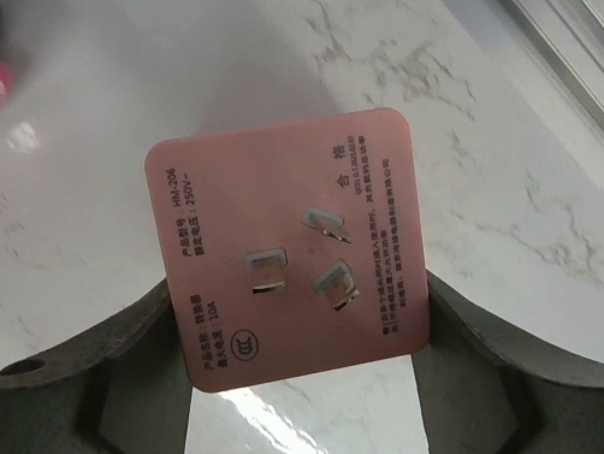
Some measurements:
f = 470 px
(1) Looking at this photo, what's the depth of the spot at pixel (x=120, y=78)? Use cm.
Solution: 16 centimeters
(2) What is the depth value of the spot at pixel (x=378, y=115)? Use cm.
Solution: 11 centimeters
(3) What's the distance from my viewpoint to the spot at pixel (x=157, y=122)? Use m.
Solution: 0.16 meters
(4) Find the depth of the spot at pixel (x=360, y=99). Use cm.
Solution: 16 centimeters
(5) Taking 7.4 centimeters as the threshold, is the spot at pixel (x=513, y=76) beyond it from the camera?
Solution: yes
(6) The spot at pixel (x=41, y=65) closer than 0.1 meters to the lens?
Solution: no
